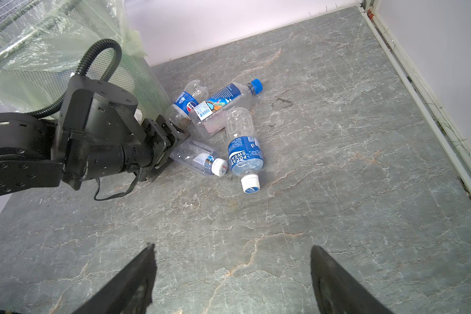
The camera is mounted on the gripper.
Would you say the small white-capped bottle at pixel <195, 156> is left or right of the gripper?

left

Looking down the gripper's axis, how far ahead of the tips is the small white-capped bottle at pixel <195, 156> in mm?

264 millimeters

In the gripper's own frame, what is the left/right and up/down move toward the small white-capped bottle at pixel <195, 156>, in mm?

left by 72 millimeters and down by 82 millimeters

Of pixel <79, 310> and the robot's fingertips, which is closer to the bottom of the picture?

pixel <79, 310>

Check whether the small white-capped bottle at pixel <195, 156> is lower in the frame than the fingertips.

no

